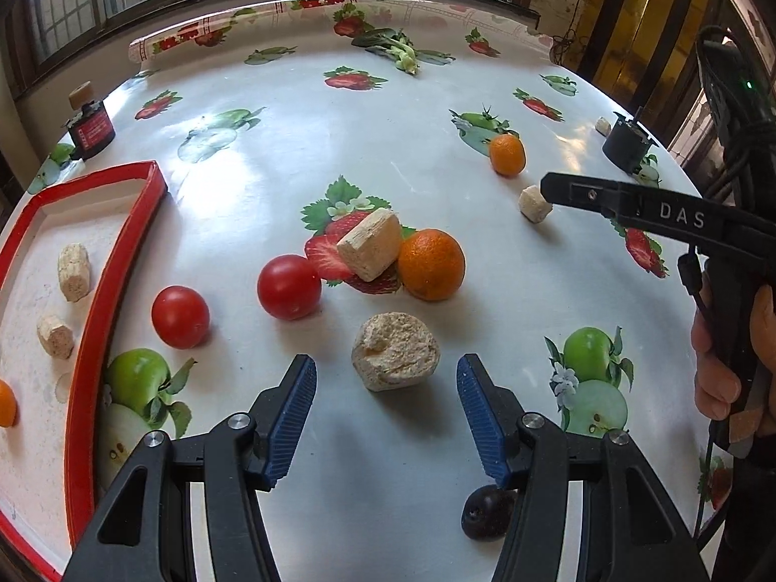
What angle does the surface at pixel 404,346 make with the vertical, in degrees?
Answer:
87 deg
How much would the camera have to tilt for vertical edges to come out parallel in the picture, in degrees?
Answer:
60 deg
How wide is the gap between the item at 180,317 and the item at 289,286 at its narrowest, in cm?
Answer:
2.8 cm
